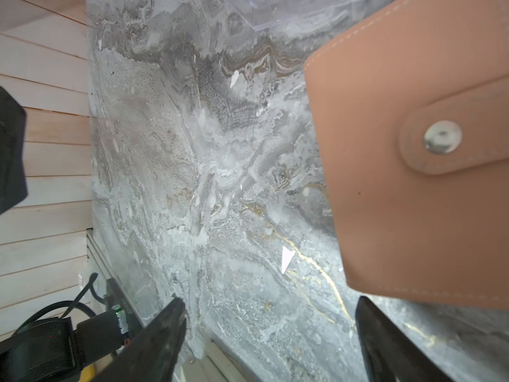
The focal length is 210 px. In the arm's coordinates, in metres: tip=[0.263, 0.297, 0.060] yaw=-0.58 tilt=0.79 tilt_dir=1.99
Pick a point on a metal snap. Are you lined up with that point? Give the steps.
Metal snap: pixel (443, 134)
Going straight down, the gripper lands at: (322, 273)
Error right in the picture ~ 0.056 m
Error up in the picture ~ 0.069 m
Picture right, in the arm's axes = (cos(yaw), sin(yaw)) = (cos(-0.58), sin(-0.58)) = (0.836, -0.548)
Picture up, in the arm's axes = (-sin(yaw), cos(yaw)) = (0.548, 0.836)
Move = error right * picture right + error up * picture up = 0.056 * (0.836, -0.548) + 0.069 * (0.548, 0.836) = (0.085, 0.027) m
Goal = tip + move = (0.263, 0.297) + (0.085, 0.027) = (0.348, 0.324) m
Distance to move = sqrt(0.085**2 + 0.027**2) = 0.089 m
Lined up (within 0.02 m)? 0.089 >= 0.02, so no
